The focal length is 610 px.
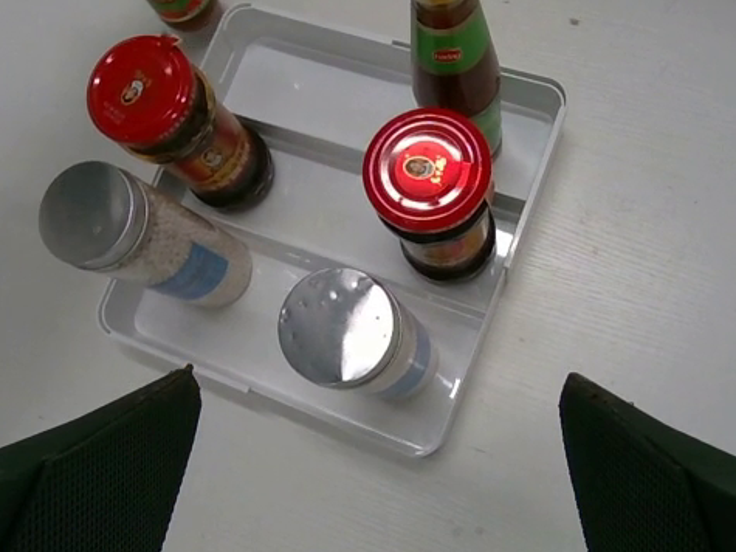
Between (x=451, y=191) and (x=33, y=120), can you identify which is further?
(x=33, y=120)

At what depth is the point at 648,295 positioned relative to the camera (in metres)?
0.401

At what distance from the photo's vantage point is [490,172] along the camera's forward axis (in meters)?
0.303

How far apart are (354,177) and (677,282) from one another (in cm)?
24.3

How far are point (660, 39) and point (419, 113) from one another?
0.243 metres

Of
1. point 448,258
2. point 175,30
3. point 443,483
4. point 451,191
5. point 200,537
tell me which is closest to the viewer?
point 451,191

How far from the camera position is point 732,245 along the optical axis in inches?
15.58

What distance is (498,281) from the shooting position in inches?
15.76

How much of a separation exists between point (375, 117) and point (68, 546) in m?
0.419

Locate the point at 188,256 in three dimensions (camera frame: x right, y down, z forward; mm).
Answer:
(-110, -11, 382)

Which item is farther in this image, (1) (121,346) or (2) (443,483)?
(1) (121,346)

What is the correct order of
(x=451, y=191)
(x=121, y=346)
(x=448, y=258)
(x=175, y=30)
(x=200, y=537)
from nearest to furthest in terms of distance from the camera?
(x=451, y=191)
(x=448, y=258)
(x=200, y=537)
(x=121, y=346)
(x=175, y=30)

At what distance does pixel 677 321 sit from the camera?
0.392 m

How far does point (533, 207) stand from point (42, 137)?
1.415ft

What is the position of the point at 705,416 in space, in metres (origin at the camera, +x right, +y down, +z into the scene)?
(0.219, 0.090, 0.374)

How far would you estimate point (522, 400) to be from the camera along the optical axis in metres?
0.404

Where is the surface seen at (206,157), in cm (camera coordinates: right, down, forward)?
(-10.3, -7.5, 40.0)

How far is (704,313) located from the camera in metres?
0.390

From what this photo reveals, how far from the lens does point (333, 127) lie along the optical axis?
481 mm

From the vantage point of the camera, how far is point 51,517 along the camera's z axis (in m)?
0.088

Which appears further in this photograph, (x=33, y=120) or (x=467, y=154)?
(x=33, y=120)

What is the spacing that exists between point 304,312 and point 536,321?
0.193 m

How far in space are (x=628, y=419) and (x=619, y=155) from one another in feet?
1.203
